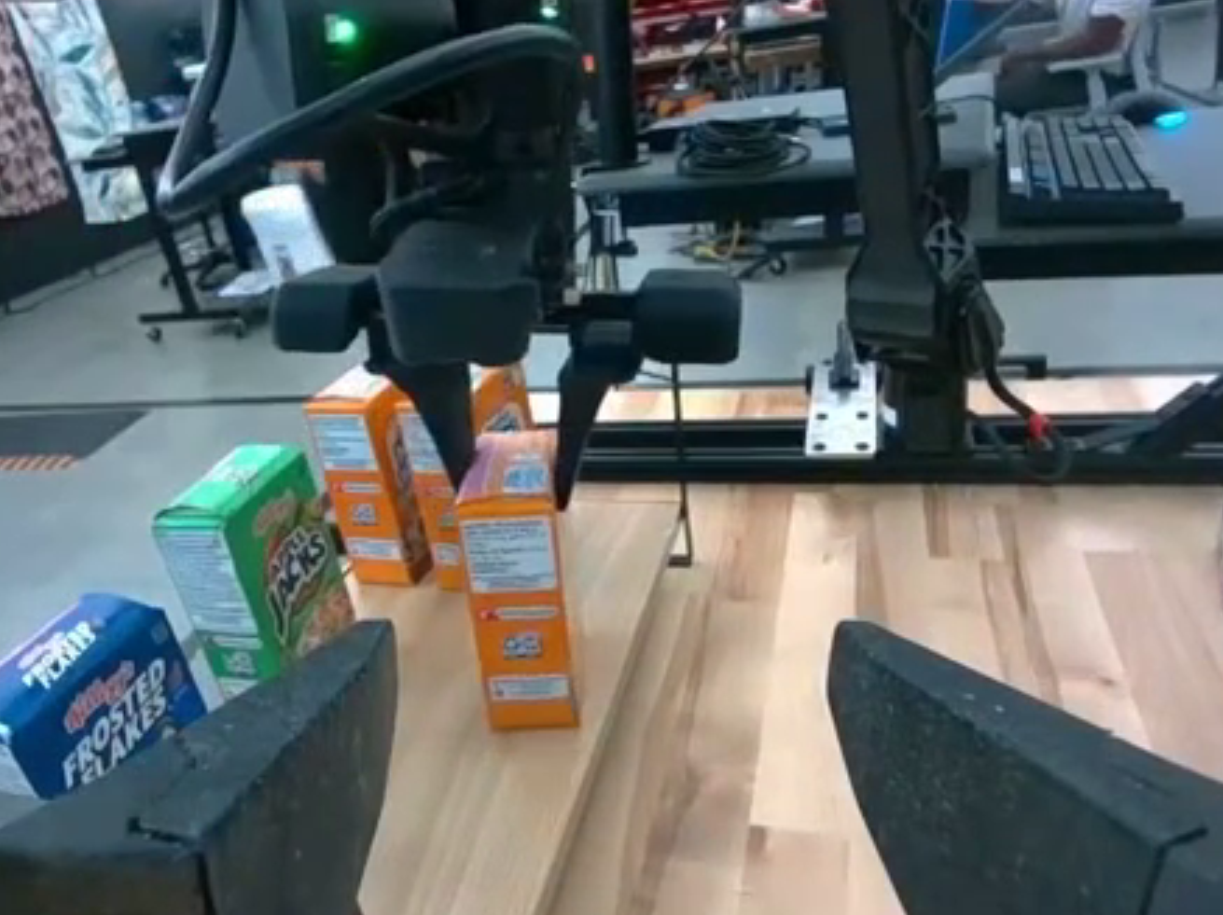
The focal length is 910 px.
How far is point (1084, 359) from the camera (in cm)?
263.8
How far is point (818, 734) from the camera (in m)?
0.457
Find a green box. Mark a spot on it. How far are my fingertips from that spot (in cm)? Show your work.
Where the fingertips would meet: pixel (618, 659), depth: about 11.0 cm
Green box: pixel (253, 561), depth: about 41.8 cm
Forward = object depth - fingertip depth = 41.8 - 11.0 = 30.8 cm
Right of the fingertips: about -14.0 cm
Down from the fingertips: about 0.9 cm
Straight-line distance = sqrt(forward^2 + right^2 + down^2) = sqrt(30.8^2 + (-14.0)^2 + 0.9^2) = 33.8 cm
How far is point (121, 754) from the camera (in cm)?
32.9
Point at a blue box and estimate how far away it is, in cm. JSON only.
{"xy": [54, 698], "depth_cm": 30.4}
